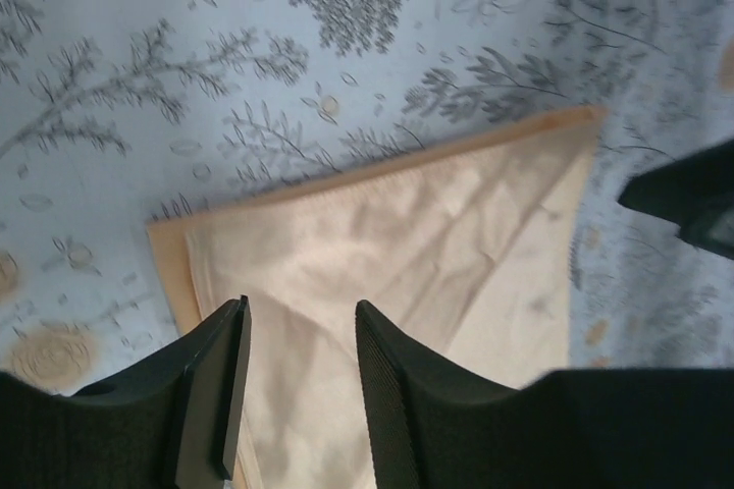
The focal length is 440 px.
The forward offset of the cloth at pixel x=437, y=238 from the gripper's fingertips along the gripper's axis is 7.1 cm.
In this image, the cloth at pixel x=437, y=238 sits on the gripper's right.
